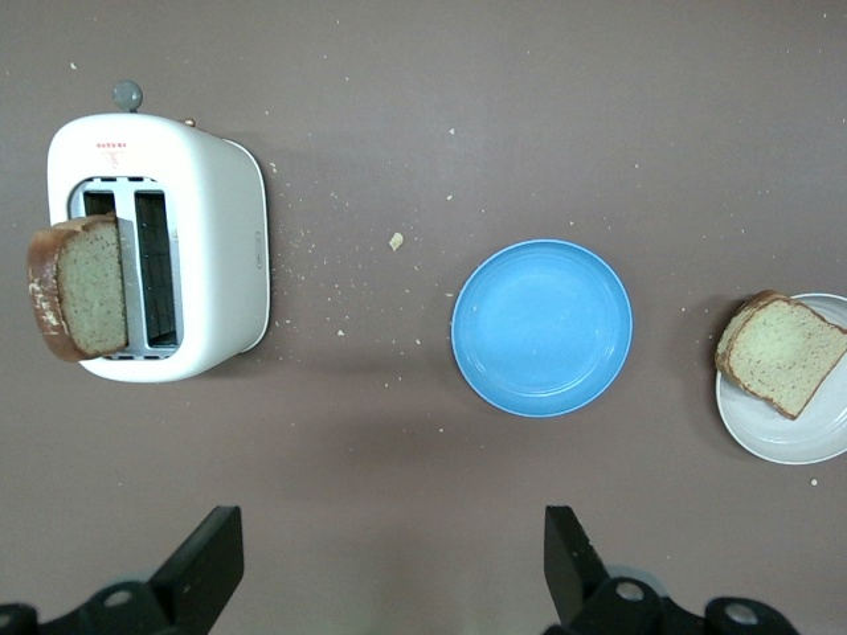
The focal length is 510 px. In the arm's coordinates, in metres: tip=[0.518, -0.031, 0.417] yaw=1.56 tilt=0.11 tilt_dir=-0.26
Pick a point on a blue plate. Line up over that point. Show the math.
Blue plate: at (543, 314)
Where the gripper would land: (428, 305)
Gap right in the picture ≈ 0.128 m
Gap up in the picture ≈ -0.011 m
Picture right, in the arm's axes = (cos(yaw), sin(yaw)) = (cos(1.56), sin(1.56)) = (0.011, 1.000)
Picture up, in the arm's axes = (-sin(yaw), cos(yaw)) = (-1.000, 0.011)
Move = gap right · picture right + gap up · picture up = 0.128 · (0.011, 1.000) + (-0.011) · (-1.000, 0.011) = (0.012, 0.128) m
Goal = tip + move = (0.518, -0.031) + (0.012, 0.128) = (0.530, 0.097) m
Distance to move = √(0.012² + 0.128²) = 0.129 m
Lined up already (within 0.02 m)? 0.129 ≥ 0.02, so no
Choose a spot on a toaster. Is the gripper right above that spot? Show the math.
Toaster: at (183, 188)
Where the gripper would land: (428, 305)
Gap right in the picture ≈ -0.190 m
Gap up in the picture ≈ 0.123 m
Picture right, in the arm's axes = (cos(yaw), sin(yaw)) = (cos(1.56), sin(1.56)) = (0.011, 1.000)
Picture up, in the arm's axes = (-sin(yaw), cos(yaw)) = (-1.000, 0.011)
Move = gap right · picture right + gap up · picture up = -0.190 · (0.011, 1.000) + 0.123 · (-1.000, 0.011) = (-0.125, -0.189) m
Goal = tip + move = (0.518, -0.031) + (-0.125, -0.189) = (0.393, -0.220) m
Distance to move = √((-0.125)² + (-0.189)²) = 0.227 m
Lined up (within 0.02 m)? 0.227 ≥ 0.02, so no
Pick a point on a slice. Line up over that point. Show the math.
Slice: at (72, 257)
Where the gripper would land: (428, 305)
Gap right in the picture ≈ -0.247 m
Gap up in the picture ≈ 0.073 m
Picture right, in the arm's axes = (cos(yaw), sin(yaw)) = (cos(1.56), sin(1.56)) = (0.011, 1.000)
Picture up, in the arm's axes = (-sin(yaw), cos(yaw)) = (-1.000, 0.011)
Move = gap right · picture right + gap up · picture up = -0.247 · (0.011, 1.000) + 0.073 · (-1.000, 0.011) = (-0.076, -0.246) m
Goal = tip + move = (0.518, -0.031) + (-0.076, -0.246) = (0.442, -0.277) m
Distance to move = √((-0.076)² + (-0.246)²) = 0.257 m
Lined up already (within 0.02 m)? 0.257 ≥ 0.02, so no
